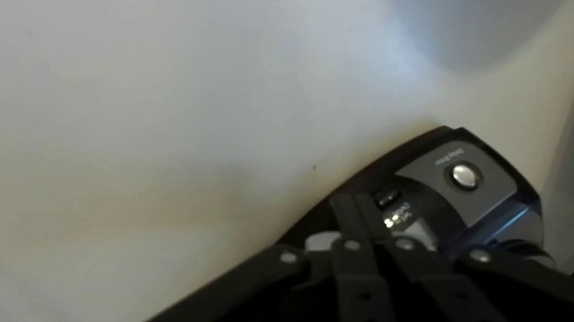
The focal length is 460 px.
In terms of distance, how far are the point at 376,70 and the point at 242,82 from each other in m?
0.06

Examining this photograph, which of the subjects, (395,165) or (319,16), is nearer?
(319,16)

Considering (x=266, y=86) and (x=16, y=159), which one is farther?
(x=266, y=86)

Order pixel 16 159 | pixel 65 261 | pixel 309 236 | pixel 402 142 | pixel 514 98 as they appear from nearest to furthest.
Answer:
pixel 16 159 → pixel 65 261 → pixel 309 236 → pixel 402 142 → pixel 514 98

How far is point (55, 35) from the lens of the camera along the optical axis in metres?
0.11

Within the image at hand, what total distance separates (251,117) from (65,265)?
0.08 m

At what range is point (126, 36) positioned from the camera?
118 millimetres

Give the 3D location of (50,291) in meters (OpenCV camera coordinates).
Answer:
(-0.076, 0.042, 0.143)

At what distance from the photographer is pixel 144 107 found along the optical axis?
0.428 ft

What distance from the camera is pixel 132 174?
0.457 feet

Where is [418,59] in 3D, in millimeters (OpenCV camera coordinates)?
(53, -41, 187)

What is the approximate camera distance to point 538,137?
28.6 centimetres

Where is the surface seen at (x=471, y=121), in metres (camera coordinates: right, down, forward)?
(0.092, -0.020, 0.233)

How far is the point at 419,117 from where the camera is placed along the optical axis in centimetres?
20.8

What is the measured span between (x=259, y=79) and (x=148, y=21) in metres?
0.04

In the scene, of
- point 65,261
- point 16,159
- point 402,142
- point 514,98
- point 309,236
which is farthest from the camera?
point 514,98

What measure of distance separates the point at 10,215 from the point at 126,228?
0.04 meters

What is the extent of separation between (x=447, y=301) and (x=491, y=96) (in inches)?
6.46

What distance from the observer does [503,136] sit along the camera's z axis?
26.0 centimetres

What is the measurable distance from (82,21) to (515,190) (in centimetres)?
18.5

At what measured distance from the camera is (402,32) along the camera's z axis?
6.84 inches

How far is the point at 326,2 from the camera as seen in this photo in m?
0.15

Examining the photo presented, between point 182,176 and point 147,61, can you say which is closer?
point 147,61
